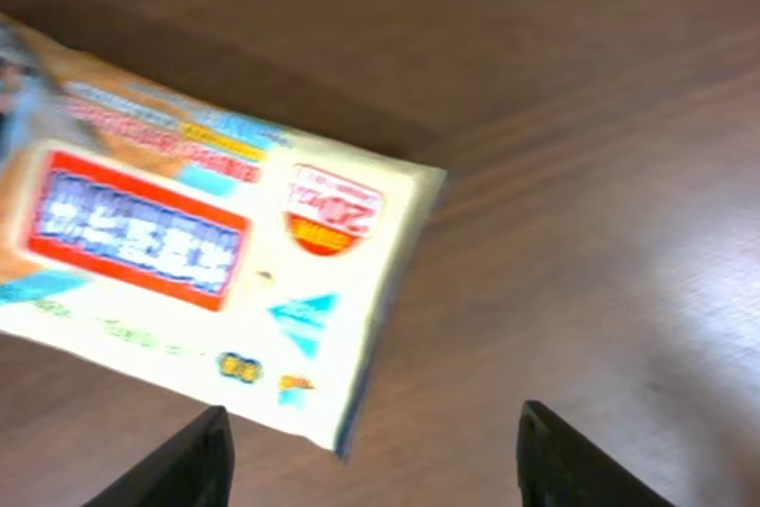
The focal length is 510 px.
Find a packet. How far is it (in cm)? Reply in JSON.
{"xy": [160, 233], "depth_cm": 20.5}
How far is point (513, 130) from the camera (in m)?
0.238
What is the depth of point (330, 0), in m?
0.230
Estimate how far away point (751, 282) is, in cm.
24.8
